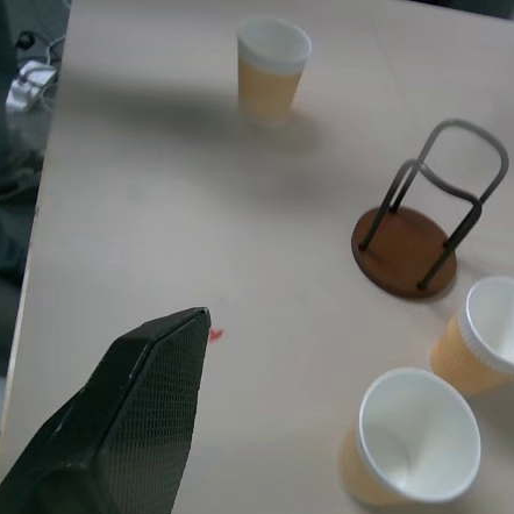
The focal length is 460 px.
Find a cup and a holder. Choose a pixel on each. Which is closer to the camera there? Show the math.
Cup: pixel (409, 448), depth ≈ 33.3 cm
Holder: pixel (409, 238), depth ≈ 44.8 cm
Depths: 33.3 < 44.8
Closer: cup
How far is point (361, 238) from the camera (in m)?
0.432
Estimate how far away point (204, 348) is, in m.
0.099
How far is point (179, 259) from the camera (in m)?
0.377
